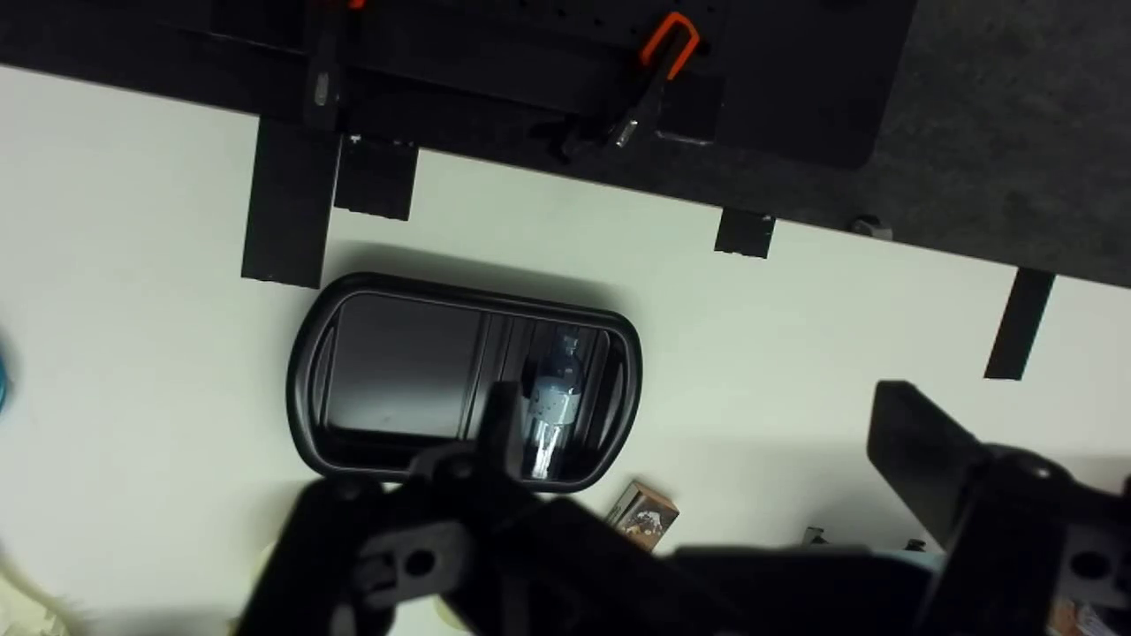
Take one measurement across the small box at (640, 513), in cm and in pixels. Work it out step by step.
Physical span ~ 4.6 cm
Edge pixels: (619, 498), (665, 531)
Span in pixels = sqrt((665 - 619)**2 + (531 - 498)**2) = 57 px
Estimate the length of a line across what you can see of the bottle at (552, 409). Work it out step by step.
Physical span ~ 11.9 cm
Edge pixels: (539, 478), (569, 329)
Span in pixels = sqrt((569 - 539)**2 + (478 - 329)**2) = 152 px
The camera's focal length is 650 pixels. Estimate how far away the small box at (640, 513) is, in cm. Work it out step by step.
Depth = focal length * physical span / span in pixels = 650 * 4.6 / 57 = 52.5 cm
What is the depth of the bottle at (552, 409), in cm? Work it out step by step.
Depth = focal length * physical span / span in pixels = 650 * 11.9 / 152 = 50.9 cm
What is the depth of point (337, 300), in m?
0.432
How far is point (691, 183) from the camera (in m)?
1.175
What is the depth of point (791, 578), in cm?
9.1
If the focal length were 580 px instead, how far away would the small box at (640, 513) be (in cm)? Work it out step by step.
Depth = focal length * physical span / span in pixels = 580 * 4.6 / 57 = 46.8 cm
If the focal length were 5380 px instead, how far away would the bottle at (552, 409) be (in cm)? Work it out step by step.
Depth = focal length * physical span / span in pixels = 5380 * 11.9 / 152 = 421.2 cm
